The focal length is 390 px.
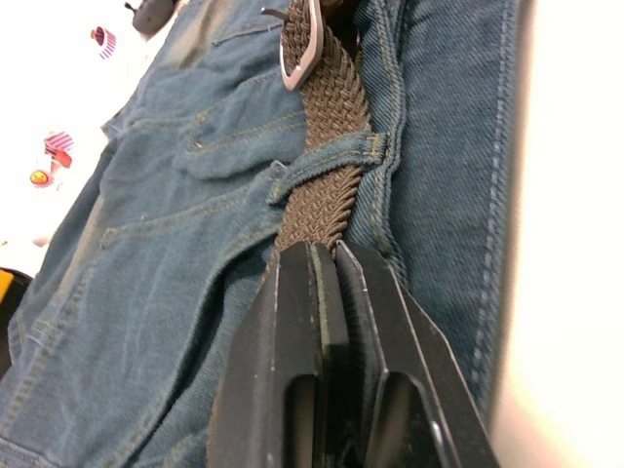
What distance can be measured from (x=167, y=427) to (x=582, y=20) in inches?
7.67

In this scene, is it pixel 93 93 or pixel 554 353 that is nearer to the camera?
pixel 554 353

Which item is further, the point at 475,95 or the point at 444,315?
the point at 475,95

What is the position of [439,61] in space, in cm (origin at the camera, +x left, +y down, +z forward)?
(-4.4, -5.9, 13.0)

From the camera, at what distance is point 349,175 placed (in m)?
0.12

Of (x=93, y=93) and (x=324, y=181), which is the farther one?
(x=93, y=93)

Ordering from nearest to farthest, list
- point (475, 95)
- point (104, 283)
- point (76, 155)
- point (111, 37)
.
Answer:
point (475, 95) < point (104, 283) < point (76, 155) < point (111, 37)

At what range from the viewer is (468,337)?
91mm

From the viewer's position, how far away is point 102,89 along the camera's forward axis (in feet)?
1.79

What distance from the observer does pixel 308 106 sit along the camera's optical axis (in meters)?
0.16

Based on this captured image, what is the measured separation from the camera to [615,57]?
0.10 metres

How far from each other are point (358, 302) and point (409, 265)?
3.9 cm

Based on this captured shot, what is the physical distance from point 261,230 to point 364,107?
59mm

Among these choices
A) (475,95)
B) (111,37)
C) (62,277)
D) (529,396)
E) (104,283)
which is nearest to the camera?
(529,396)

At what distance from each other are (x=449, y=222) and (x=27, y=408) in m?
0.28

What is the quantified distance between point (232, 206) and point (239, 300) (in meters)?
0.06

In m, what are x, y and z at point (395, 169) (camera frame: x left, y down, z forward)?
(-0.026, -0.020, 0.119)

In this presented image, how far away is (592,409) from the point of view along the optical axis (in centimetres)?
7.3

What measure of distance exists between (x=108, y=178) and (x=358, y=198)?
0.911ft

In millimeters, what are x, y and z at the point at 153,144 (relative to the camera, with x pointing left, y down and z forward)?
(129, -73, 314)

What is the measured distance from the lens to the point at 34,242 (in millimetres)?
459

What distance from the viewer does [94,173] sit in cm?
36.1

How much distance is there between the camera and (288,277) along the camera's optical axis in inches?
2.87
